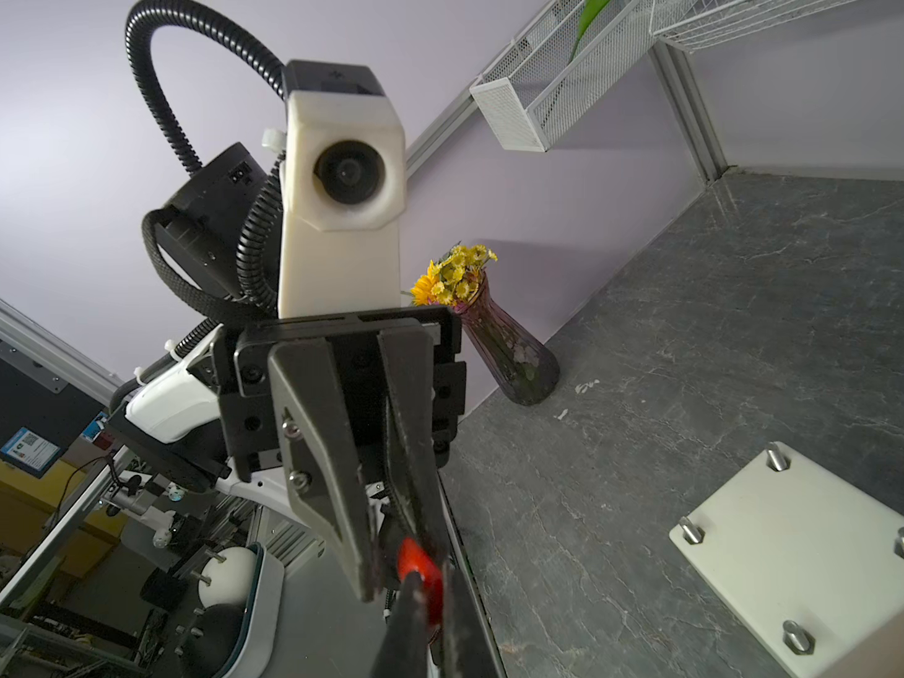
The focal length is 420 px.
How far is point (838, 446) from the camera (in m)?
0.38
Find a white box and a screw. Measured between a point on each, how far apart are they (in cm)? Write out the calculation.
White box: at (794, 555), depth ≈ 27.3 cm
Screw: at (691, 532), depth ≈ 31.4 cm
Gap in the image plane ≈ 4.1 cm
Depth gap = 31.4 - 27.3 = 4.1 cm
Straight-line distance = √(gap in the image plane² + depth gap²) = √(4.1² + 4.1²) = 5.8 cm
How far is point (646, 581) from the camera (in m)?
0.42
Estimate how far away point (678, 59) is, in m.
0.68
